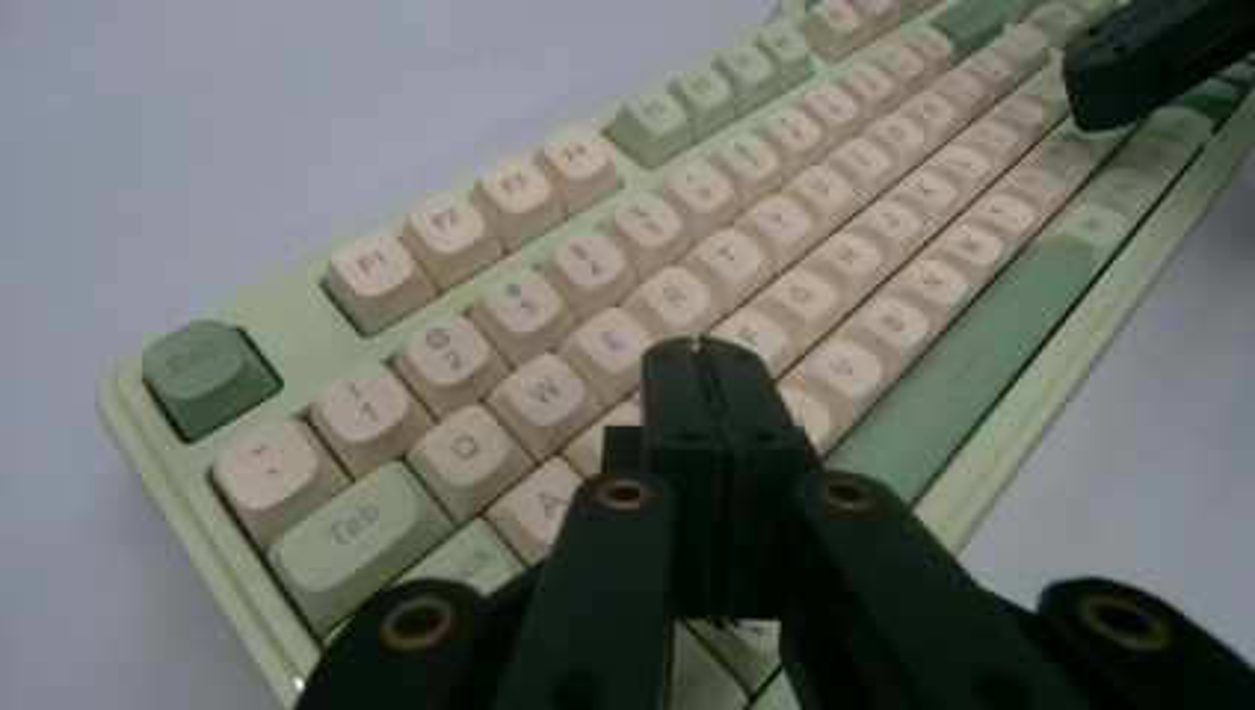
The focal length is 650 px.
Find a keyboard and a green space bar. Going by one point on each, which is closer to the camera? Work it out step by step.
Keyboard: at (842, 202), depth ≈ 16.9 cm
Green space bar: at (913, 430), depth ≈ 13.3 cm
Comparison: 13.3 < 16.9
Answer: green space bar
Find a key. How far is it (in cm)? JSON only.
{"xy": [380, 525], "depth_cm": 11.1}
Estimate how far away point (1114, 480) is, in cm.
16.1
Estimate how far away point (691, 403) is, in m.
0.081
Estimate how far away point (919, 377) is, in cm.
14.2
